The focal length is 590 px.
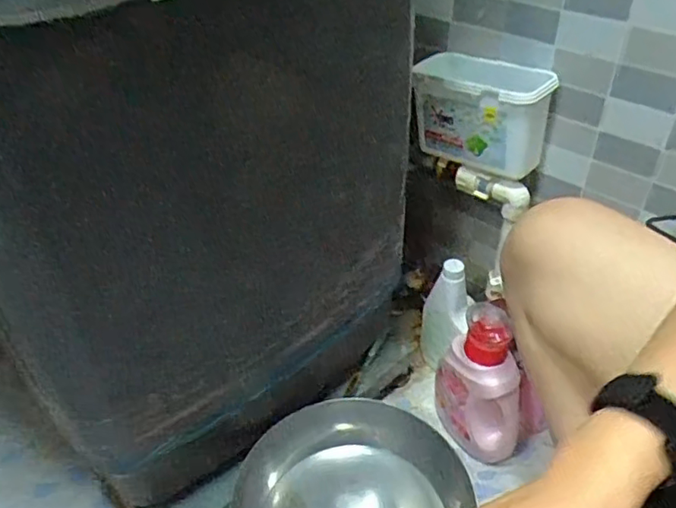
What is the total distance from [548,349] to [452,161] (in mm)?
339

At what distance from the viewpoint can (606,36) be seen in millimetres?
653

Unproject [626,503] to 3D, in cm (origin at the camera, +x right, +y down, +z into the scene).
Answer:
(14.0, 12.1, 28.6)

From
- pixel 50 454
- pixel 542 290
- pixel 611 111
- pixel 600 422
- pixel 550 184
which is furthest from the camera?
pixel 50 454

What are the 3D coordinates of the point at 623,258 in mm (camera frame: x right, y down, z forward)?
(245, 4, 506)

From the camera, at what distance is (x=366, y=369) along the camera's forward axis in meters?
0.873

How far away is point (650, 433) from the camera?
0.299 m

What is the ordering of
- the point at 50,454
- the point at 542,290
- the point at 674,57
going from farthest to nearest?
the point at 50,454 → the point at 674,57 → the point at 542,290

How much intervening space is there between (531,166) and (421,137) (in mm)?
153

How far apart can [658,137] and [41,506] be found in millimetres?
932

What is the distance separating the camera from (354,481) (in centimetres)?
74.8

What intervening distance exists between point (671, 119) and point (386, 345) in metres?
0.487

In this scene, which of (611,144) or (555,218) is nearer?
(555,218)

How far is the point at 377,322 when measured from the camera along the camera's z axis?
2.843 ft

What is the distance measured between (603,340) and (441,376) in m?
0.374

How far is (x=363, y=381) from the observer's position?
34.31 inches

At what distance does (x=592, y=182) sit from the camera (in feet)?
2.474

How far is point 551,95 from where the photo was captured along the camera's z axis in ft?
2.293

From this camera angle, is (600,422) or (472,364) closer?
(600,422)

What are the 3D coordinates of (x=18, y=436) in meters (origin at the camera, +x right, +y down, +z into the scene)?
(-0.496, 0.282, 0.912)

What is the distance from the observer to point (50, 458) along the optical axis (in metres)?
0.878

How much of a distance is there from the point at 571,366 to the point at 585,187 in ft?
1.041
